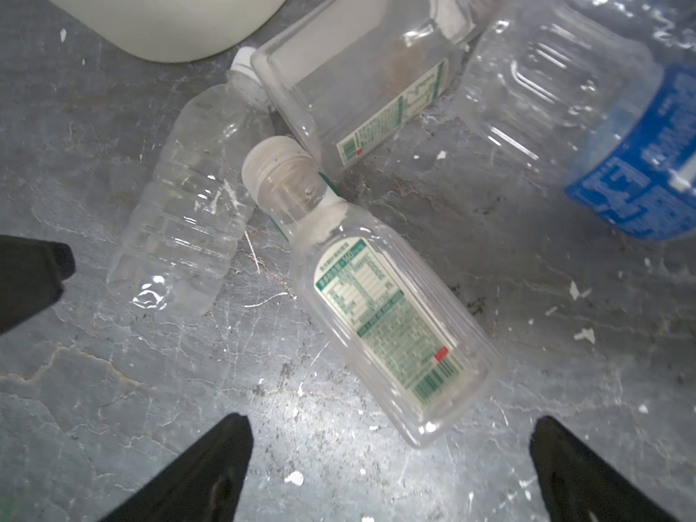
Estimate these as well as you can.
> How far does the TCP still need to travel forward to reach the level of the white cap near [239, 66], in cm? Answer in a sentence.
The forward distance from the fingertips along the tool axis to the white cap near [239, 66] is 15.3 cm.
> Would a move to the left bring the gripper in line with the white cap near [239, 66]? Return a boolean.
True
